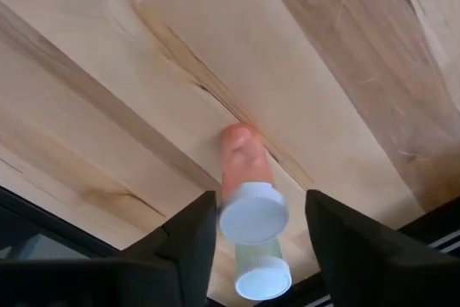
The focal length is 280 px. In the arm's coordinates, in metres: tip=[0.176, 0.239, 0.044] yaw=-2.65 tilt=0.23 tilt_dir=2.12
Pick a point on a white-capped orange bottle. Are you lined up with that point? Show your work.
White-capped orange bottle: at (251, 195)
Going straight down, the gripper lands at: (266, 200)
Offset right in the image ≈ -0.006 m
Offset up in the image ≈ 0.009 m
Image right, in the arm's axes = (cos(yaw), sin(yaw)) = (cos(-2.65), sin(-2.65)) = (-0.882, -0.472)
Image up, in the arm's axes = (-sin(yaw), cos(yaw)) = (0.472, -0.882)
Move = offset right × image right + offset up × image up = -0.006 × (-0.882, -0.472) + 0.009 × (0.472, -0.882) = (0.010, -0.005) m
Goal = tip + move = (0.176, 0.239) + (0.010, -0.005) = (0.186, 0.234) m
Distance to move = √(0.010² + (-0.005)²) = 0.011 m
Lined up (within 0.02 m)? 0.011 < 0.02, so yes
